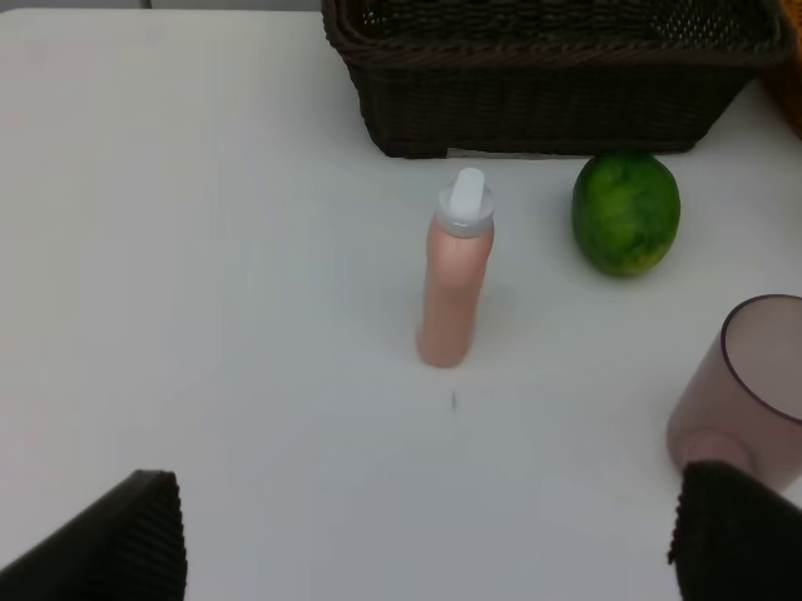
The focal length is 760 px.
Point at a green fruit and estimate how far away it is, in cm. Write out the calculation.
Pixel: (625, 213)
Edges: (626, 153), (626, 277)
Apparent size = 277 − 153 = 124 px
Real size ≈ 7.5 cm
Depth = focal length × real size / apparent size = 760 × 7.5 / 124 = 46.0 cm
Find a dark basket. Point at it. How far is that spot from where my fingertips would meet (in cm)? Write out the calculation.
Where the fingertips would meet: at (428, 490), depth ≈ 12.4 cm
Dark basket: at (552, 88), depth ≈ 48.0 cm
Ahead = object depth − fingertip depth = 48.0 − 12.4 = 35.6 cm
Right of the fingertips ≈ 8.7 cm
Down from the fingertips ≈ -16.7 cm
Distance = √(ahead² + right² + down²) = √(35.6² + 8.7² + (-16.7)²) = 40.3 cm
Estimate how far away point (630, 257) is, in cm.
44.5
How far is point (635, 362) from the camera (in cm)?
44.5
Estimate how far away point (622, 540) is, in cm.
38.2
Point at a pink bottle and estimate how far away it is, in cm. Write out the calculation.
Pixel: (454, 288)
Edges: (427, 261), (485, 274)
Apparent size = √((485 − 427)² + (274 − 261)²) = 59 px
Real size ≈ 2.9 cm
Depth = focal length × real size / apparent size = 760 × 2.9 / 59 = 37.4 cm
